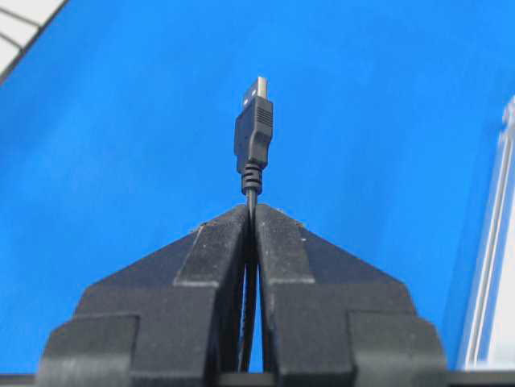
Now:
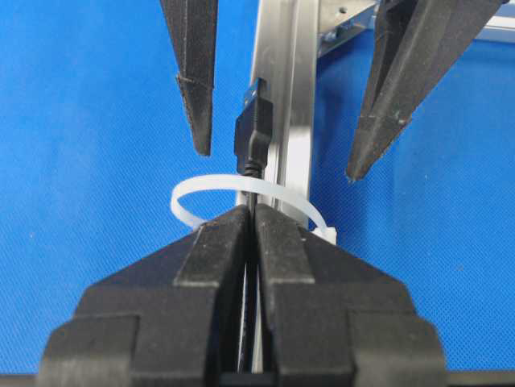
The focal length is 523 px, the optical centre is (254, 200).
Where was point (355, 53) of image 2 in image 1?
out of view
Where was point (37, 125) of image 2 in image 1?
hidden
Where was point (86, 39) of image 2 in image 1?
[323, 130]
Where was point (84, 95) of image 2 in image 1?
[316, 191]
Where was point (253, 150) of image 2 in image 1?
moved
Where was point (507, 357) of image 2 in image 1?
out of view
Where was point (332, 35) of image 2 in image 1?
out of view
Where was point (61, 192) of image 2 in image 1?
hidden
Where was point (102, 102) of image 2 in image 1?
[333, 204]
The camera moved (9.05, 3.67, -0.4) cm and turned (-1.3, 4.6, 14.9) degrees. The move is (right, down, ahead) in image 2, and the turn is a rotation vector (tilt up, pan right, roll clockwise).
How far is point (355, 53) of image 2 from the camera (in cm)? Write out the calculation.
Same point in image 1: out of view, so can't triangulate
Depth ≈ 27.5 cm
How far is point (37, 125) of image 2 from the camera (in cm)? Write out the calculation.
Same point in image 1: hidden, so can't triangulate
Depth ≈ 25.0 cm
